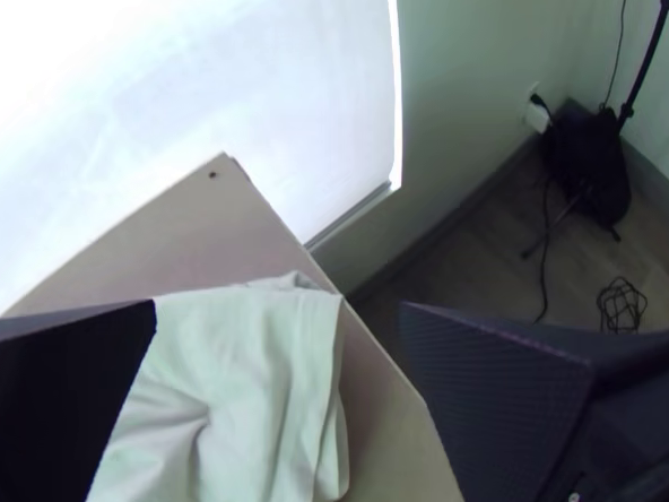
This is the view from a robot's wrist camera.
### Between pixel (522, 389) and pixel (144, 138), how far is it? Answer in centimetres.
36.5

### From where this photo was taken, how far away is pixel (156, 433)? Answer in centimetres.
18.8

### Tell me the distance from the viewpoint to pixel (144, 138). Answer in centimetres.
32.6

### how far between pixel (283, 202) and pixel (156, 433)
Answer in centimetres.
40.8

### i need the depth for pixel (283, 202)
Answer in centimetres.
55.5

